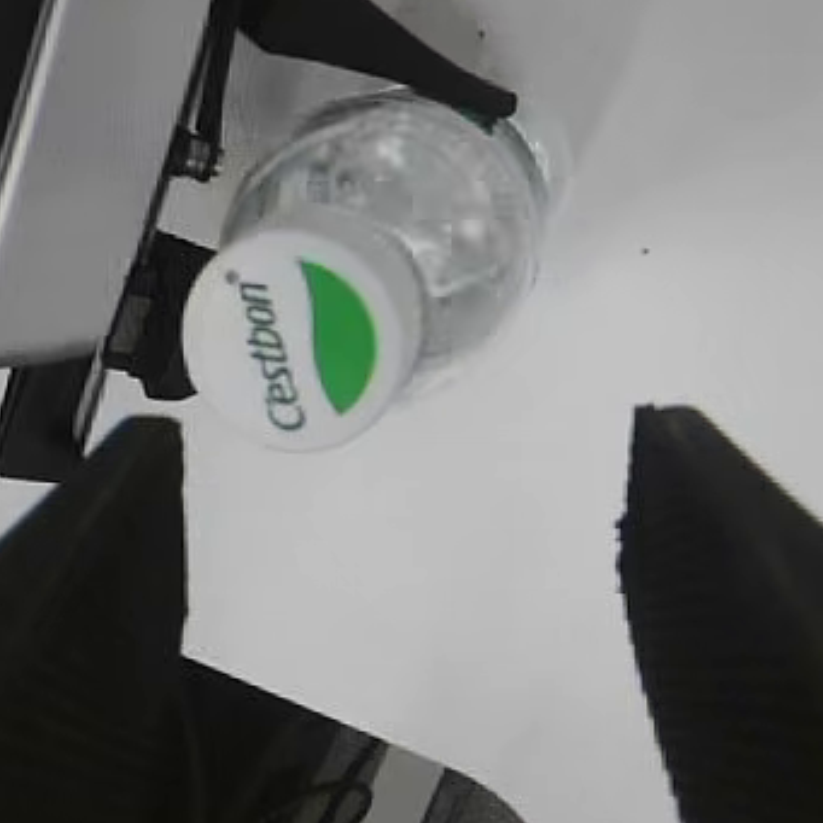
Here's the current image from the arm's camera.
end effector lateral offset to the cap at (302, 339) ... left: 13 millimetres
the cap at (302, 339) depth estimate ... 156 millimetres
